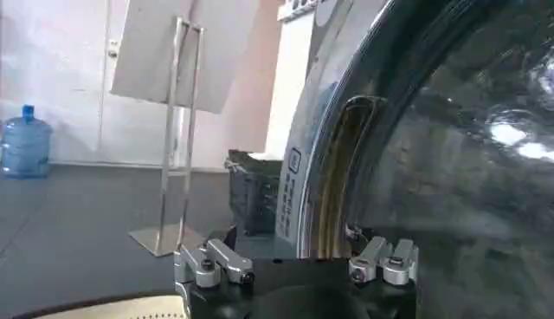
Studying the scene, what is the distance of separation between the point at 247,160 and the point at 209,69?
0.474m

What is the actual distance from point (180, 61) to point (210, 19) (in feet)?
0.685

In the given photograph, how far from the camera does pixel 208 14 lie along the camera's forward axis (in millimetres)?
1141

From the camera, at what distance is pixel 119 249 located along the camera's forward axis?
3.888ft

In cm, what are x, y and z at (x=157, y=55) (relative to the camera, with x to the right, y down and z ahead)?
(-47.6, -42.3, 109.8)

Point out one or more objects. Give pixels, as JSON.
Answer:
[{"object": "metal stand", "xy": [177, 130]}, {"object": "water bottle", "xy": [24, 143]}]

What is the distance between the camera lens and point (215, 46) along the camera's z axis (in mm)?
1199

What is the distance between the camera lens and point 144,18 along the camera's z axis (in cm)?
102.7

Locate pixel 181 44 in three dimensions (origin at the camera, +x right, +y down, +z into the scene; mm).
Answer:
(-393, -476, 1130)

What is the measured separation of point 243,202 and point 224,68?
0.638m

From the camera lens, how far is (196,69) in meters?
1.173

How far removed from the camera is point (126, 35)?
1.020 metres

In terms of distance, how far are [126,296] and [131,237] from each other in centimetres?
80.1

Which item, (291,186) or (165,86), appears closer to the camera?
(291,186)

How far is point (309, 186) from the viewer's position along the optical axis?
0.806ft

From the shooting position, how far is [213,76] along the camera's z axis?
1.241 m
